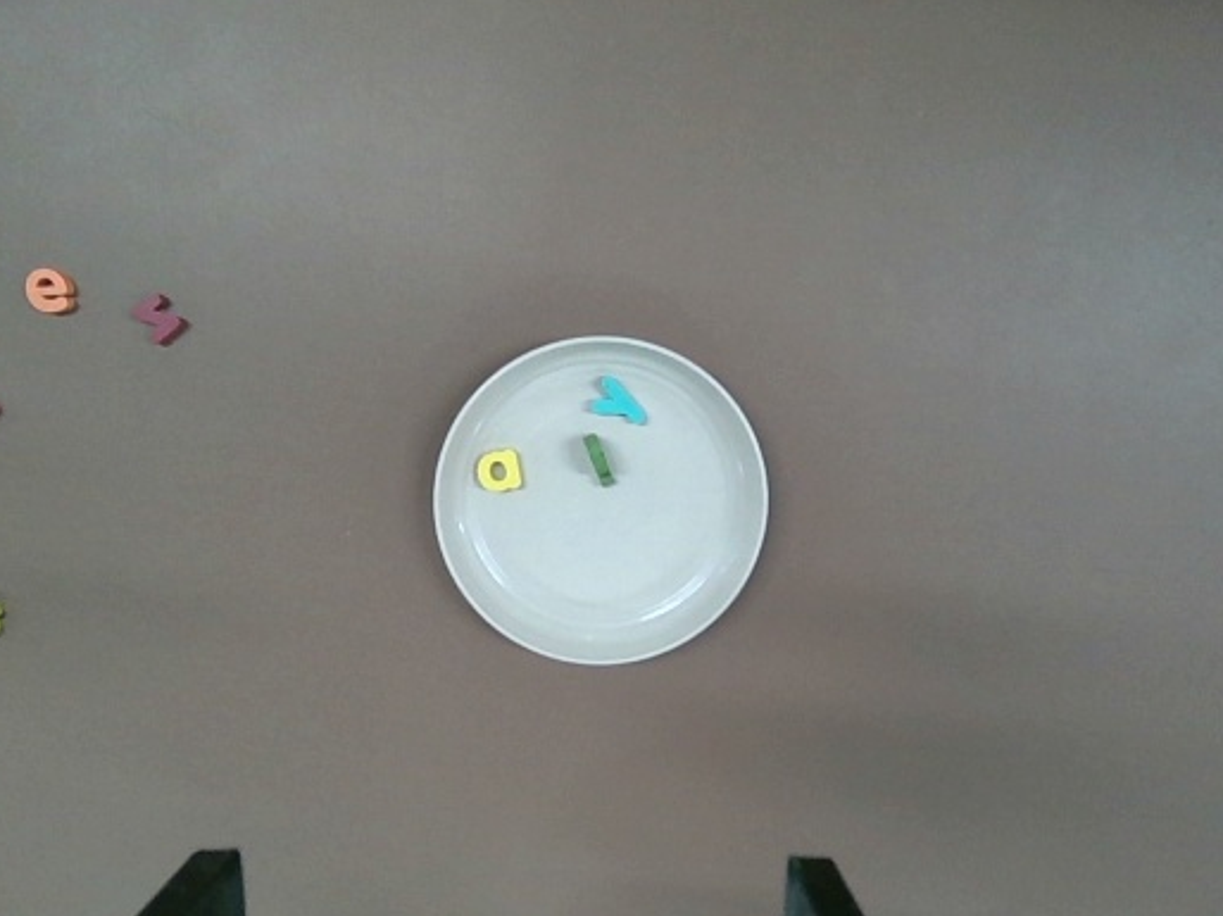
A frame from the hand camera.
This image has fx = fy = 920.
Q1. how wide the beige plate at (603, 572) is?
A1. roughly 19.9 cm

